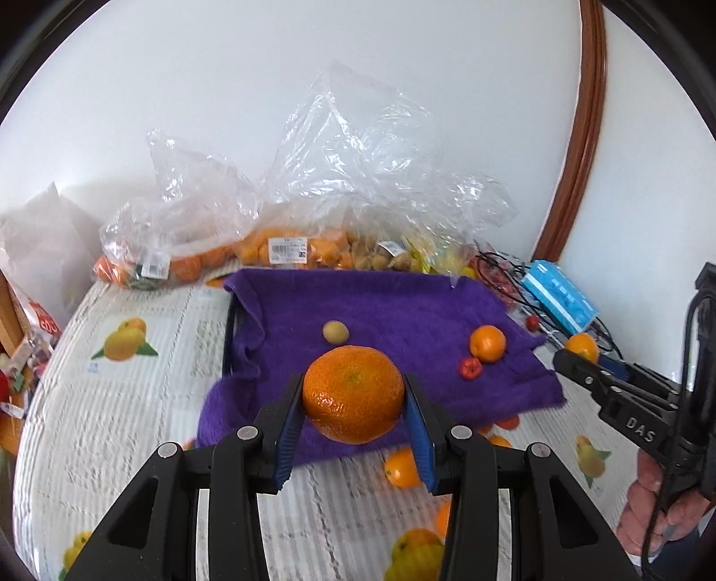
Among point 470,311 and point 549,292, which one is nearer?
point 470,311

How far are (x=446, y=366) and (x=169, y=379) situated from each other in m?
0.28

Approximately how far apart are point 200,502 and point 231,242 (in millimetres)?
230

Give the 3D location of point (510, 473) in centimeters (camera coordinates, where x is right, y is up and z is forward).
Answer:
(4.7, -4.9, 6.2)

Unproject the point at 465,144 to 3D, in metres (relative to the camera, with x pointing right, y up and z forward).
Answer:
(0.219, 0.326, 0.436)

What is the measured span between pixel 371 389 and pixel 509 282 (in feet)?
1.40

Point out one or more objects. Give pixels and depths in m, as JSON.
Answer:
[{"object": "purple towel", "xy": [403, 309], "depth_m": 0.354}, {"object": "bench", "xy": [134, 402], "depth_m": 0.175}]

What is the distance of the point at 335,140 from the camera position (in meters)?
0.21

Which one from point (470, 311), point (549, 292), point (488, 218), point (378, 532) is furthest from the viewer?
point (549, 292)

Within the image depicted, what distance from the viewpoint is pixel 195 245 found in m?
0.26

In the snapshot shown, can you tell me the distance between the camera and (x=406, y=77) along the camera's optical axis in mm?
338

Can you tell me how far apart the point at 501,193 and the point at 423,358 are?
0.21 meters

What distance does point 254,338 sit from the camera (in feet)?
0.85

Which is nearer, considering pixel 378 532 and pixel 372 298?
pixel 378 532

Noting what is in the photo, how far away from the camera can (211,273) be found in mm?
345

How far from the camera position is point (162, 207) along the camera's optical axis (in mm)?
230

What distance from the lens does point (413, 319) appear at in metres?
0.34

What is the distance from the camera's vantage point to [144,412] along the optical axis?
6.80 inches
